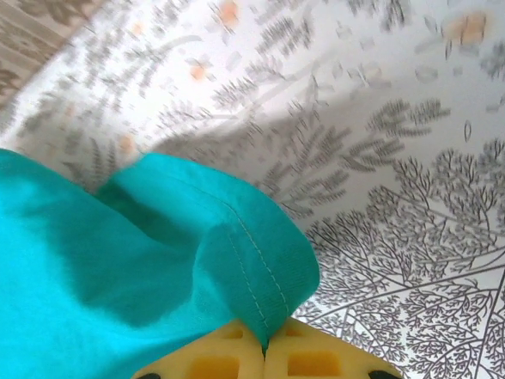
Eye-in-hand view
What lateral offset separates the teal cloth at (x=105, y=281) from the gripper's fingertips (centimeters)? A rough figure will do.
8 to the left
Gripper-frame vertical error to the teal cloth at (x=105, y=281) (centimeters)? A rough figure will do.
4 down
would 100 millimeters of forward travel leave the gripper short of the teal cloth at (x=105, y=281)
No
